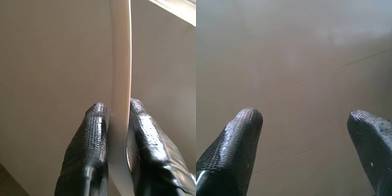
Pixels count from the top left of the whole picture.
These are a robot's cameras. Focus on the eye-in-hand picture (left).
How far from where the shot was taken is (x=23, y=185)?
0.874 metres

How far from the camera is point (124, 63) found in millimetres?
75

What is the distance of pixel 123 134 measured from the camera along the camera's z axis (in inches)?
3.04

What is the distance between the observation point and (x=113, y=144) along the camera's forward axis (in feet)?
0.257

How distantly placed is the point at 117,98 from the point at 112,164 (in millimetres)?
31

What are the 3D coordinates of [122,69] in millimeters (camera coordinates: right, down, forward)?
(11, -13, 75)

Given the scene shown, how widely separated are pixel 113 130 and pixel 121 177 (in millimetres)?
22

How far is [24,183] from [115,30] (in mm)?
997

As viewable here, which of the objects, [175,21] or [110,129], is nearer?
[110,129]

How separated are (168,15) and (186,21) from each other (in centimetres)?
3.5

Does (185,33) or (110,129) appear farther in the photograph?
(185,33)

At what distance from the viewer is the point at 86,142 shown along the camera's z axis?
2.44 inches

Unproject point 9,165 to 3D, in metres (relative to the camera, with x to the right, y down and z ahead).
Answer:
(-0.465, 0.352, 0.876)

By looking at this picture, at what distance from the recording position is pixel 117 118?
76 mm

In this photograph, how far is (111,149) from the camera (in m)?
0.078

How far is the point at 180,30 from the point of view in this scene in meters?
0.321
